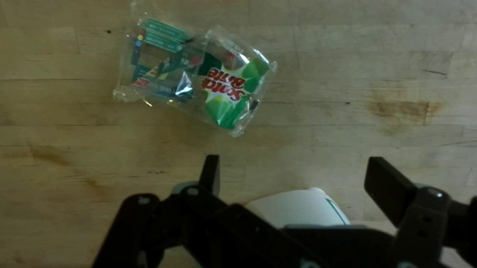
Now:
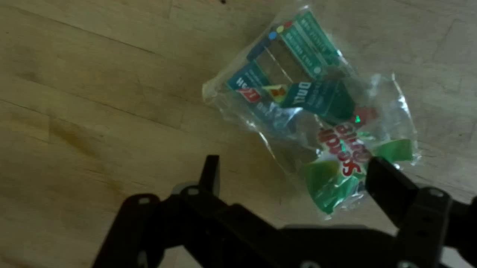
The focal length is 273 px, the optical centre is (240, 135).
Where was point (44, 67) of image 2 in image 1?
[14, 113]
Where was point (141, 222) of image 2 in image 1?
on the gripper
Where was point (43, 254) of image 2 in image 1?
[61, 254]
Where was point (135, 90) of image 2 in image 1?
[78, 108]
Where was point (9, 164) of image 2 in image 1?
[14, 191]
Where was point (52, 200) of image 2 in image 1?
[53, 208]
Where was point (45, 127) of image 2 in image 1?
[29, 155]
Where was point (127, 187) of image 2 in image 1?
[100, 180]
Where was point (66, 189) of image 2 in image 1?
[59, 196]
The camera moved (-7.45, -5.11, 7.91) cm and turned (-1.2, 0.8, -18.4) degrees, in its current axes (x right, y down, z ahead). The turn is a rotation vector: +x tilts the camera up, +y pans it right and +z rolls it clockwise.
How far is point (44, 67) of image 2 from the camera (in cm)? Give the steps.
Match in image 1: (14, 113)
Lens distortion: small
Without the rotation = (14, 113) rotated by (1.2, -0.8, 18.4) degrees = (26, 35)
Disparity in y = 35 - 67 = -32 px
Pixels from centre = 35 - 135 = -100 px
Depth = (focal length * move down - pixels from centre * move ahead) / disparity = (273 * (-5.11) - (-100) * 7.91) / (-32) = (-1395.03 - (-791)) / (-32) = -604.03 / (-32) = 18.9 cm
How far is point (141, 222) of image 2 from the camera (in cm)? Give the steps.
Match in image 1: it moves with the camera, so can't triangulate
Estimated depth: about 9.5 cm
